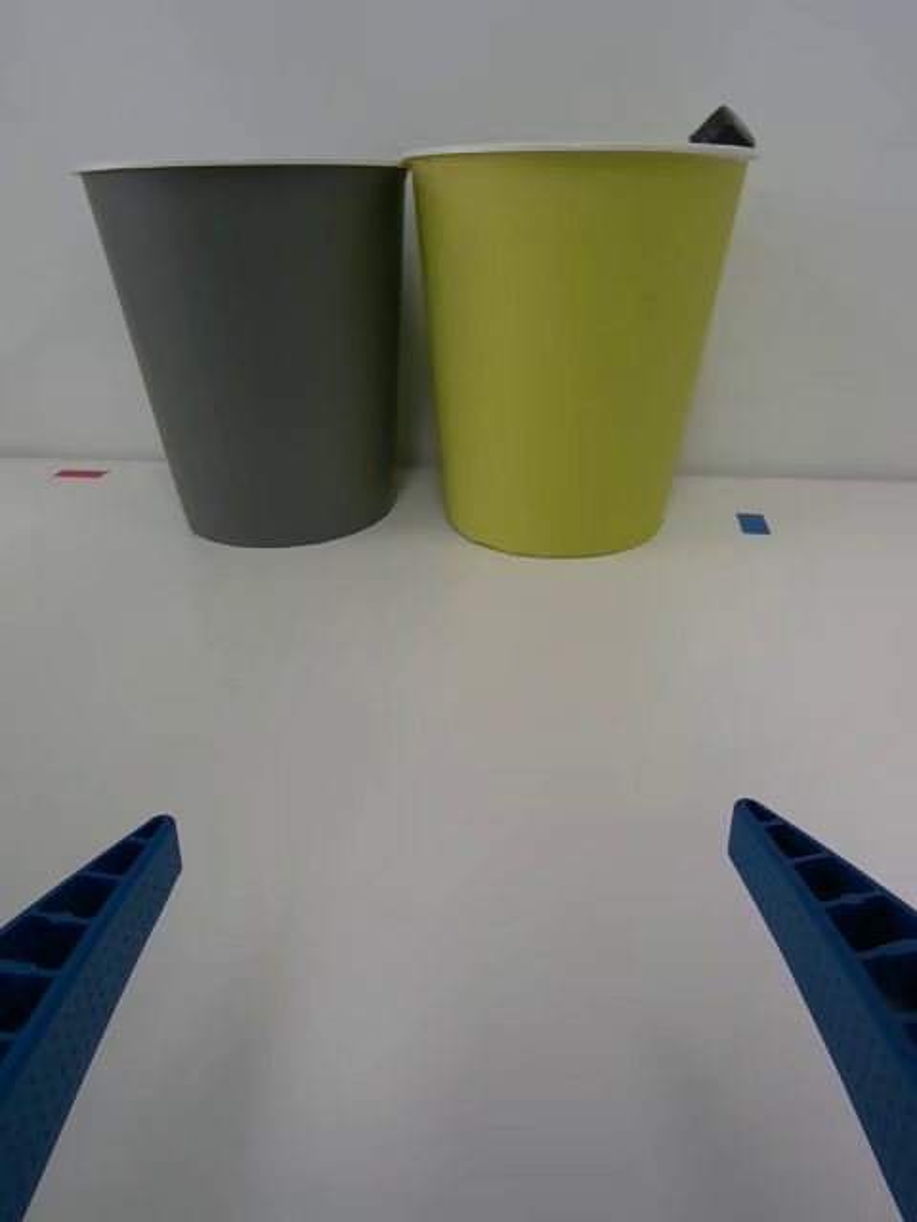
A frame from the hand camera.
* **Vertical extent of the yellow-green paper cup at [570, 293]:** 22.6 cm
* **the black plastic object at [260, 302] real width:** 16.4 cm
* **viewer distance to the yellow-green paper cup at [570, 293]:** 39.9 cm
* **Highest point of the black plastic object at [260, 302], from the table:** 22.2 cm
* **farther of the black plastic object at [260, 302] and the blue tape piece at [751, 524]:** the blue tape piece
